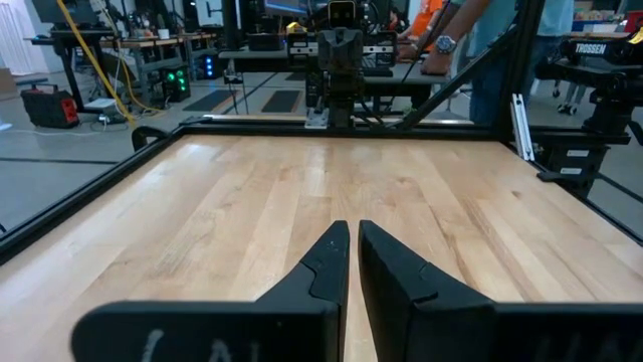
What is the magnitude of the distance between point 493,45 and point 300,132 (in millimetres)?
441

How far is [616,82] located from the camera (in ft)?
2.248

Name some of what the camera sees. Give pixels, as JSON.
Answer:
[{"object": "person", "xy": [486, 40]}]

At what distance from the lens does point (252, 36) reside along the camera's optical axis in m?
1.117

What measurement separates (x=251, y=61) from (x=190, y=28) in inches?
209.24

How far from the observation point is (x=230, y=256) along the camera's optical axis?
364mm

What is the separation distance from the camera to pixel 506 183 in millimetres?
541

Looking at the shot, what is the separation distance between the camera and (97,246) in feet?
1.231

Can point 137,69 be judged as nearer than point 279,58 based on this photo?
No

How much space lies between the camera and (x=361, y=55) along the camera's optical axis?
20.91 inches

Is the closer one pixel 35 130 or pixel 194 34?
pixel 35 130

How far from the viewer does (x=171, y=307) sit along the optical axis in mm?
35

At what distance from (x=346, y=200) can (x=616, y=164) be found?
3.443 metres

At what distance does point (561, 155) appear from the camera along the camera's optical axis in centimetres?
73.6

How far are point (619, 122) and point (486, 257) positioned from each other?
0.622m

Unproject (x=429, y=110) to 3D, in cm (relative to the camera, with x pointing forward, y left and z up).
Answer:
(71.6, -23.2, 16.3)

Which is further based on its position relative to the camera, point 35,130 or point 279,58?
point 35,130

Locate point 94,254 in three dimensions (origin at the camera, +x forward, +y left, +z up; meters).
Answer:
(0.362, 0.258, -0.079)
